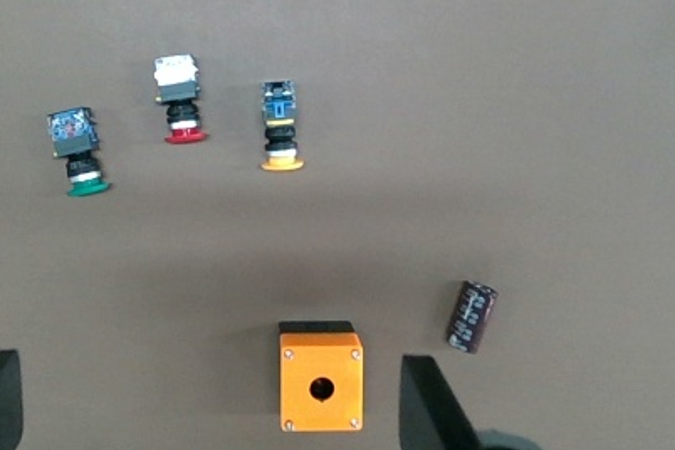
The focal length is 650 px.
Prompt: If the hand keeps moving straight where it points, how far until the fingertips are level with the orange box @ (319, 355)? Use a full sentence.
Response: For the fingertips to be even with the orange box, the arm must advance 38.8 centimeters.

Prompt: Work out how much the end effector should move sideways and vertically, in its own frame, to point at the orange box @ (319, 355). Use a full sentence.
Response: The in-plane displacement from the gripper axis to the orange box @ (319, 355) amounts to 6.8 centimeters to the right and 18.0 centimeters down.

